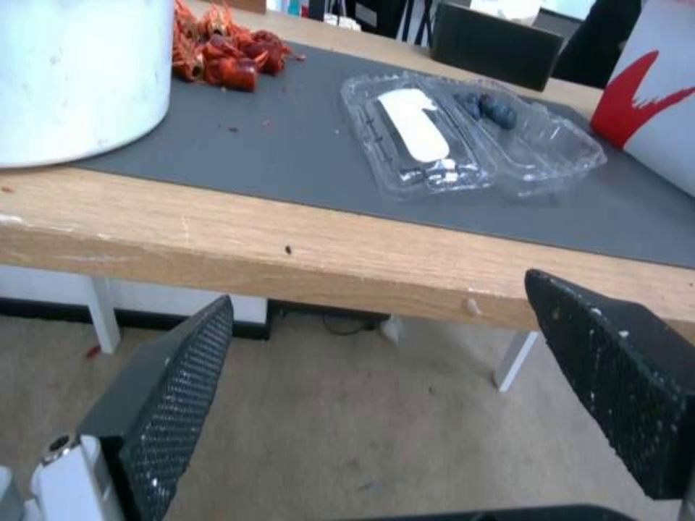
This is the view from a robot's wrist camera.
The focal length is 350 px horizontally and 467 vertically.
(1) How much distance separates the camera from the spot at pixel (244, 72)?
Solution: 36.4 centimeters
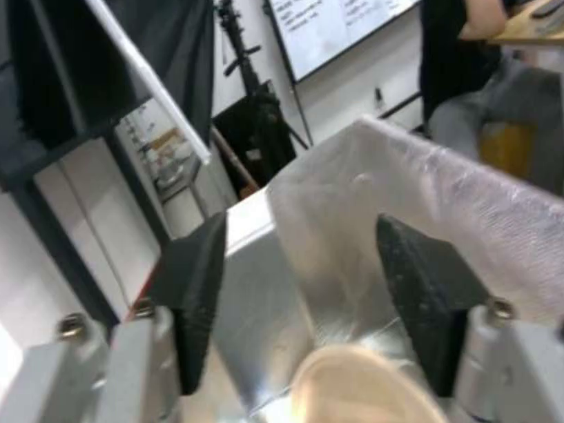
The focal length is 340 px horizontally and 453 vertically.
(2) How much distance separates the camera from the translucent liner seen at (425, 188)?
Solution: 24.6 centimeters
